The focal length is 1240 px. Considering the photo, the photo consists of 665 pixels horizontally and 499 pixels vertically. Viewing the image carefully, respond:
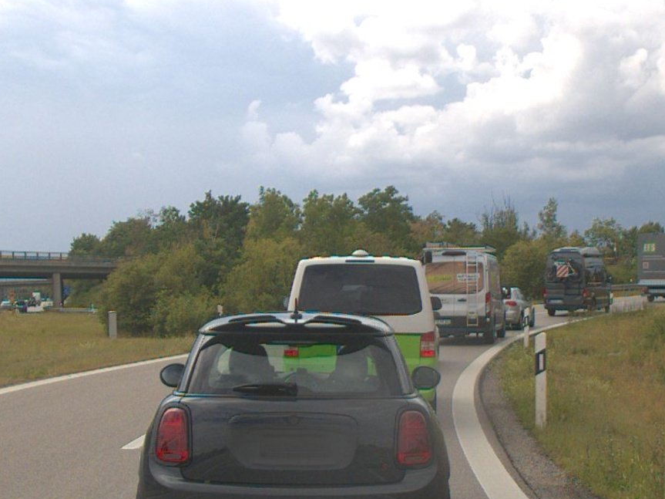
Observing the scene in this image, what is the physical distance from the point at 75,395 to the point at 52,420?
3615mm

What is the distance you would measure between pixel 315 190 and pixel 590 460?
6452 cm

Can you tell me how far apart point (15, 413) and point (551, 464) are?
7319 millimetres

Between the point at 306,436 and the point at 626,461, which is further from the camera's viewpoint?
the point at 626,461

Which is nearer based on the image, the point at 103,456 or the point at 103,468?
the point at 103,468

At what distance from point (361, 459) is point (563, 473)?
5405mm

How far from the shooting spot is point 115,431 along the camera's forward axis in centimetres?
1387

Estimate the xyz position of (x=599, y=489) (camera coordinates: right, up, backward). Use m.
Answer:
(2.19, -1.88, -10.25)

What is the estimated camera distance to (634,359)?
26.8 metres

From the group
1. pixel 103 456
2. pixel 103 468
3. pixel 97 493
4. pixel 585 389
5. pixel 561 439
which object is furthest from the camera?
pixel 585 389

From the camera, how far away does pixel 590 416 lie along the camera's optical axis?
51.2 feet

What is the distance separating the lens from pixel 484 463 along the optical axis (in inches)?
450

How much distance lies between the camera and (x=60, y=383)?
20476mm

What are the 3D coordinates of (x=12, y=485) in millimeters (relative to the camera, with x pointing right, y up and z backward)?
(-2610, -1836, -10030)

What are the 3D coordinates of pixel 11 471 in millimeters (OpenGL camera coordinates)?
(-2796, -1844, -10707)

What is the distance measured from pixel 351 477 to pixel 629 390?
55.2 feet

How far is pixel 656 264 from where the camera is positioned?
229ft

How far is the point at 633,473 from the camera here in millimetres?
10200

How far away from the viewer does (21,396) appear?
18161 millimetres

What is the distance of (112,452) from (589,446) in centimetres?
477

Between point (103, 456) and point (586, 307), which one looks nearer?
point (103, 456)

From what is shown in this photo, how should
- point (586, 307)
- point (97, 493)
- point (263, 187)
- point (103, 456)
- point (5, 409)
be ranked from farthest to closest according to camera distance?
1. point (263, 187)
2. point (586, 307)
3. point (5, 409)
4. point (103, 456)
5. point (97, 493)

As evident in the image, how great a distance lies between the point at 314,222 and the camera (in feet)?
247
